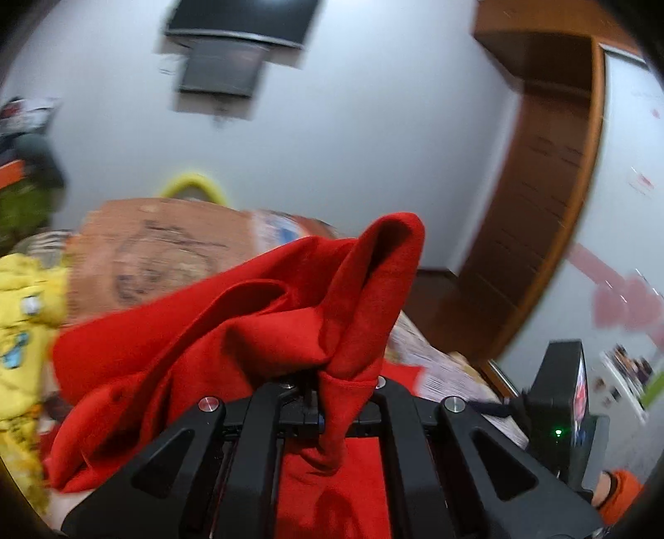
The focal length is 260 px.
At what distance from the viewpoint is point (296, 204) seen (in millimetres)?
1400

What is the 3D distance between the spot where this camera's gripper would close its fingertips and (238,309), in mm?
50

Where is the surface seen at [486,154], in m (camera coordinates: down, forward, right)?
(-0.923, 1.661, 1.254)

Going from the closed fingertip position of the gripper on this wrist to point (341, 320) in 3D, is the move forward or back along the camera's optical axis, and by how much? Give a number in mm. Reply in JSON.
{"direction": "back", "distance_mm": 52}

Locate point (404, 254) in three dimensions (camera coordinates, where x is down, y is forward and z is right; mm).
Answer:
(-4, 68, 20)

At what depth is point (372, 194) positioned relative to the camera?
60.36 inches

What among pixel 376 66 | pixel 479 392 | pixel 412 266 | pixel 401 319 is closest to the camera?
pixel 412 266

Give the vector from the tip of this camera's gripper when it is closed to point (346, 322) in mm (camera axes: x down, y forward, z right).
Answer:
(-18, -52, 5)

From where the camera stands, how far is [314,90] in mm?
1073

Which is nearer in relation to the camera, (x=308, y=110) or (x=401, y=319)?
(x=401, y=319)

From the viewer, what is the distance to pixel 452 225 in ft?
6.355

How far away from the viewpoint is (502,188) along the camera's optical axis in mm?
1666

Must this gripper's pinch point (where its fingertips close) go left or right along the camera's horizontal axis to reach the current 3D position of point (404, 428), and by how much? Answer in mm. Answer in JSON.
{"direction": "right", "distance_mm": 20}

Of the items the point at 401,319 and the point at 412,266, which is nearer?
the point at 412,266

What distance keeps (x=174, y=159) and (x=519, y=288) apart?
7.691ft

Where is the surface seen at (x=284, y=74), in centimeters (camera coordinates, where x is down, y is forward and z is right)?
(-94.8, 97.7, -23.6)

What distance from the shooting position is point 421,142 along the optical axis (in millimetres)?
1436

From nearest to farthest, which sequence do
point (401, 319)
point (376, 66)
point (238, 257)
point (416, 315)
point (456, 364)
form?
1. point (456, 364)
2. point (238, 257)
3. point (401, 319)
4. point (376, 66)
5. point (416, 315)

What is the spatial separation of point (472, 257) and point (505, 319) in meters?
0.617

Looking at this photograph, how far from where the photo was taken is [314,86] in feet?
3.475

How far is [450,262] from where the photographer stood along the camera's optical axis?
7.154 ft

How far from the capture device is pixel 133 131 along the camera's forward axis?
2.730 ft

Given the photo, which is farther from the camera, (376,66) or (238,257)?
(376,66)

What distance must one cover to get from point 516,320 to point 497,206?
3.791 feet

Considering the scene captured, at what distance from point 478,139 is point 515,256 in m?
0.943

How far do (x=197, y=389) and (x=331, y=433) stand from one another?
0.197ft

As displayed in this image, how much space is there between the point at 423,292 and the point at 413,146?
1.060m
